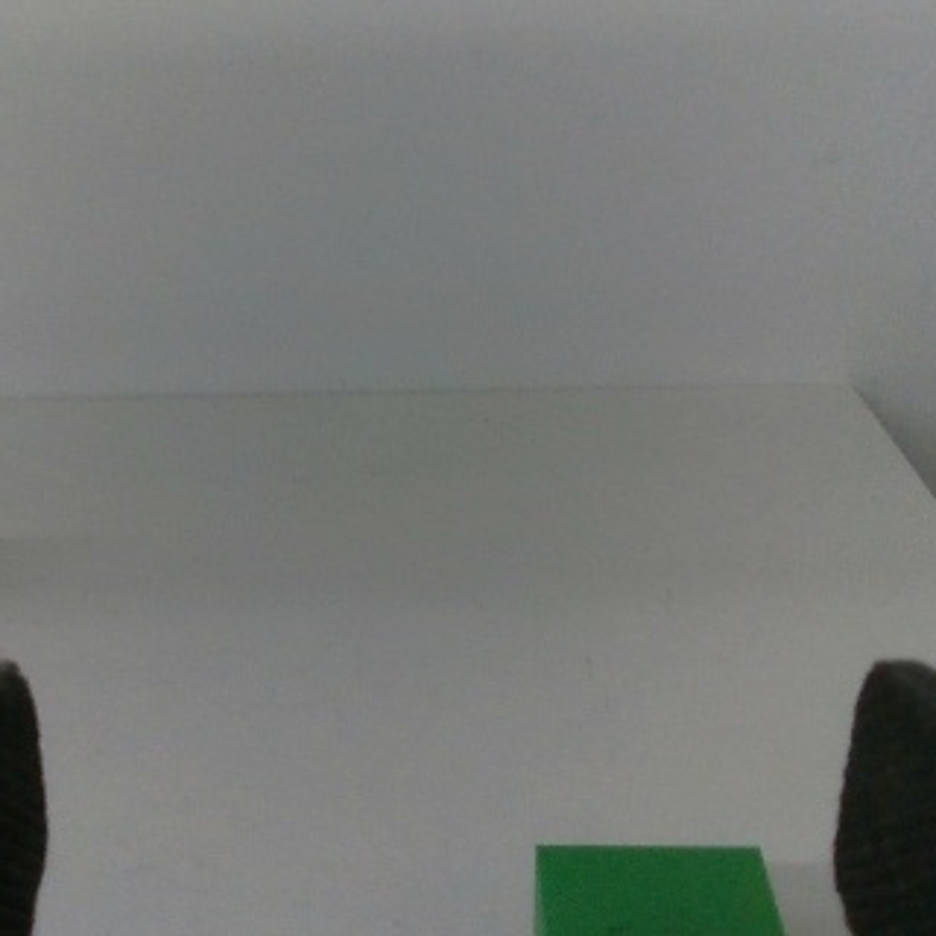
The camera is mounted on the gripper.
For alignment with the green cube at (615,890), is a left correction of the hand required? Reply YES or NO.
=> NO
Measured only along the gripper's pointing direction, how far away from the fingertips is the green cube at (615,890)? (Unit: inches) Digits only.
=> 5.2
